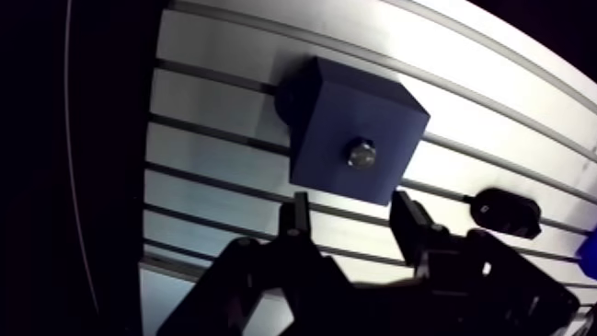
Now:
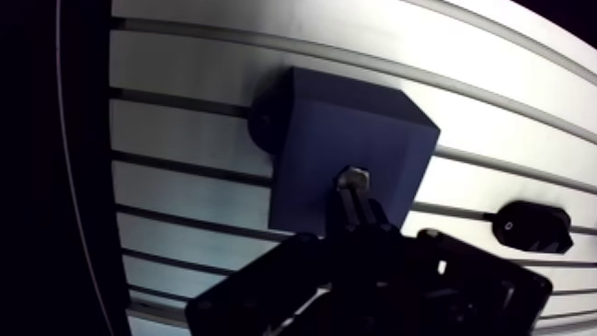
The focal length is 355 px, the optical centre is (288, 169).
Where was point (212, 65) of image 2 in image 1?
[248, 49]
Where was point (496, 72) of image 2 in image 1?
[481, 76]
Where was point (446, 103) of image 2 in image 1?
[436, 97]
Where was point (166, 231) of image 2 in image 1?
[189, 188]
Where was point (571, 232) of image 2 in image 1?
[541, 223]
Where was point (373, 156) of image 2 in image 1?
[376, 131]
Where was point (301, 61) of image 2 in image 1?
[323, 52]
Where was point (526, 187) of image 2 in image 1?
[501, 177]
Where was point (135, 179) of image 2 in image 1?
[167, 140]
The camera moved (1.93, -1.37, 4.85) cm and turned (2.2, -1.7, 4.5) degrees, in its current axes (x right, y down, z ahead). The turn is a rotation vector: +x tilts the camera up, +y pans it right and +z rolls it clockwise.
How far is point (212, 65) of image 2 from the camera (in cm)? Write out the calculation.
Match in image 1: (248, 49)
Lens distortion: too large to triangulate
Depth by eye ~ 21.7 cm
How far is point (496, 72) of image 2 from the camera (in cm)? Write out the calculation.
Match in image 1: (481, 76)
Lens distortion: too large to triangulate
Depth by eye ~ 21.5 cm
